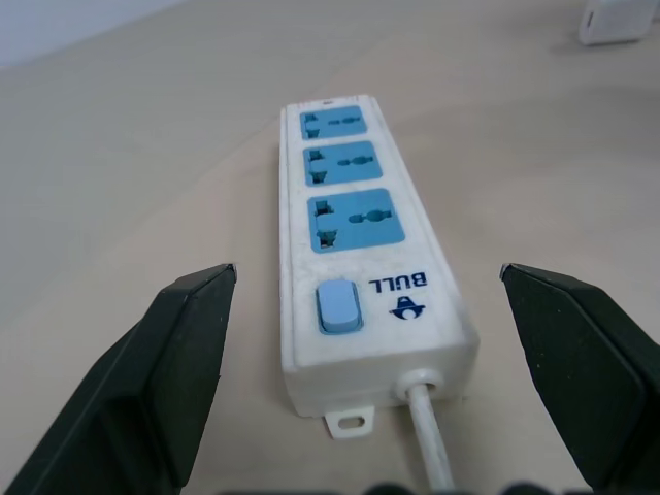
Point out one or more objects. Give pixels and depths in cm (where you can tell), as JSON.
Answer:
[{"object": "white cord", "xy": [433, 443]}, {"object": "pale blue switch", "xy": [340, 307], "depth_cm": 12.8}]

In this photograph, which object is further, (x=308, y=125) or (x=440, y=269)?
(x=308, y=125)

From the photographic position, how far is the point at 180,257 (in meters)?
0.208

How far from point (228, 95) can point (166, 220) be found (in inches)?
6.47

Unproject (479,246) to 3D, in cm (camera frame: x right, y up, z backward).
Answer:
(6.9, 0.1, -19.0)

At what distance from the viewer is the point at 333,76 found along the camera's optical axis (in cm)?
35.1

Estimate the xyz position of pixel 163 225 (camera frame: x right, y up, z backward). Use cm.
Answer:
(-9.4, 1.4, -22.9)

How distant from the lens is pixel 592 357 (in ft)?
0.228

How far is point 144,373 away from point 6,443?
0.137m

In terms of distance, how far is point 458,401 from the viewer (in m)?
0.137

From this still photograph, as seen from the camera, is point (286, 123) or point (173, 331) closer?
point (173, 331)

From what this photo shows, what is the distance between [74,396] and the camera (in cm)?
6.0

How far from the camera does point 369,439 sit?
0.436 ft

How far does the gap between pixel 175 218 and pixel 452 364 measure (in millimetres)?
174

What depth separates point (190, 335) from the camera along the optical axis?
7.4cm

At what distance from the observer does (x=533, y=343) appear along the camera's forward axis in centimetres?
9.0

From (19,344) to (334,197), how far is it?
6.15 inches

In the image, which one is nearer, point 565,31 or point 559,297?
point 559,297
